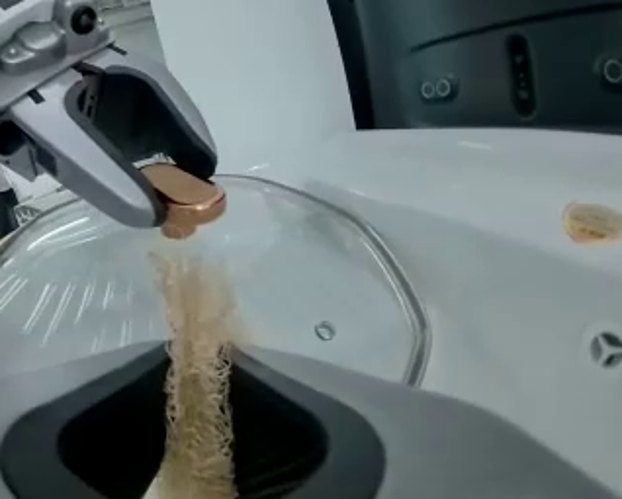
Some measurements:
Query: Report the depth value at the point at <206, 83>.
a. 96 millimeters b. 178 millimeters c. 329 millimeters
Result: c. 329 millimeters
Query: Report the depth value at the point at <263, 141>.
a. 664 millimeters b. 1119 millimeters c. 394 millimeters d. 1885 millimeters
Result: c. 394 millimeters
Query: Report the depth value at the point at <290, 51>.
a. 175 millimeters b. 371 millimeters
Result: b. 371 millimeters
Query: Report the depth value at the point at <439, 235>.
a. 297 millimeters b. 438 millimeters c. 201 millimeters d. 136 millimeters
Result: c. 201 millimeters
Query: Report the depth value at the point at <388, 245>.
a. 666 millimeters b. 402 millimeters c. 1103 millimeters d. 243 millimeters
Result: d. 243 millimeters
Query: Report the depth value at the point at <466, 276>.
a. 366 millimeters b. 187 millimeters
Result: b. 187 millimeters
